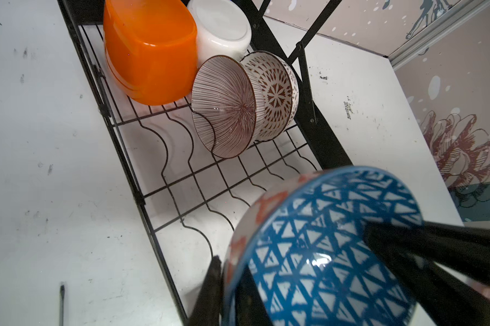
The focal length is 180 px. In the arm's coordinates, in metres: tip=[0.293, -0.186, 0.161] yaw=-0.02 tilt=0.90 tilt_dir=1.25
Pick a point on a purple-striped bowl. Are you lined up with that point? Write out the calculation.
Purple-striped bowl: pixel (224, 107)
Where the gripper would land if lowered straight down: (182, 249)
Gap right in the image ≈ 0.038 m
Gap up in the image ≈ 0.170 m
Image right, in the arm's axes = (cos(yaw), sin(yaw)) = (cos(-0.02), sin(-0.02)) = (1.000, -0.020)
Image up, in the arm's axes = (-sin(yaw), cos(yaw)) = (0.020, 1.000)
Move = gap right * image right + gap up * image up = 0.038 * (1.000, -0.020) + 0.170 * (0.020, 1.000) = (0.041, 0.169) m
Goal = tip + move = (0.293, -0.186) + (0.041, 0.169) = (0.334, -0.017) m
Length of the move = sqrt(0.041^2 + 0.169^2) = 0.174 m
Lined up (within 0.02 m)? 0.174 >= 0.02, so no
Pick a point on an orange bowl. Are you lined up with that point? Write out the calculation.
Orange bowl: pixel (151, 56)
Where the gripper would land if lowered straight down: (182, 249)
Gap right in the image ≈ -0.060 m
Gap up in the image ≈ 0.177 m
Image right, in the arm's axes = (cos(yaw), sin(yaw)) = (cos(-0.02), sin(-0.02)) = (1.000, -0.020)
Image up, in the arm's axes = (-sin(yaw), cos(yaw)) = (0.020, 1.000)
Move = gap right * image right + gap up * image up = -0.060 * (1.000, -0.020) + 0.177 * (0.020, 1.000) = (-0.056, 0.178) m
Goal = tip + move = (0.293, -0.186) + (-0.056, 0.178) = (0.237, -0.008) m
Length of the move = sqrt((-0.056)^2 + 0.178^2) = 0.187 m
Lined up (within 0.02 m)? 0.187 >= 0.02, so no
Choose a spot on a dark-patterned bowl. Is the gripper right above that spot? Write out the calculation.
Dark-patterned bowl: pixel (275, 96)
Where the gripper would land if lowered straight down: (182, 249)
Gap right in the image ≈ 0.089 m
Gap up in the image ≈ 0.167 m
Image right, in the arm's axes = (cos(yaw), sin(yaw)) = (cos(-0.02), sin(-0.02)) = (1.000, -0.020)
Image up, in the arm's axes = (-sin(yaw), cos(yaw)) = (0.020, 1.000)
Move = gap right * image right + gap up * image up = 0.089 * (1.000, -0.020) + 0.167 * (0.020, 1.000) = (0.092, 0.165) m
Goal = tip + move = (0.293, -0.186) + (0.092, 0.165) = (0.385, -0.021) m
Length of the move = sqrt(0.092^2 + 0.165^2) = 0.189 m
Lined up (within 0.02 m)? 0.189 >= 0.02, so no
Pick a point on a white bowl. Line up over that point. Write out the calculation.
White bowl: pixel (222, 30)
Where the gripper would land if lowered straight down: (182, 249)
Gap right in the image ≈ 0.023 m
Gap up in the image ≈ 0.267 m
Image right, in the arm's axes = (cos(yaw), sin(yaw)) = (cos(-0.02), sin(-0.02)) = (1.000, -0.020)
Image up, in the arm's axes = (-sin(yaw), cos(yaw)) = (0.020, 1.000)
Move = gap right * image right + gap up * image up = 0.023 * (1.000, -0.020) + 0.267 * (0.020, 1.000) = (0.028, 0.267) m
Goal = tip + move = (0.293, -0.186) + (0.028, 0.267) = (0.321, 0.081) m
Length of the move = sqrt(0.028^2 + 0.267^2) = 0.268 m
Lined up before the move (within 0.02 m)? 0.268 >= 0.02, so no
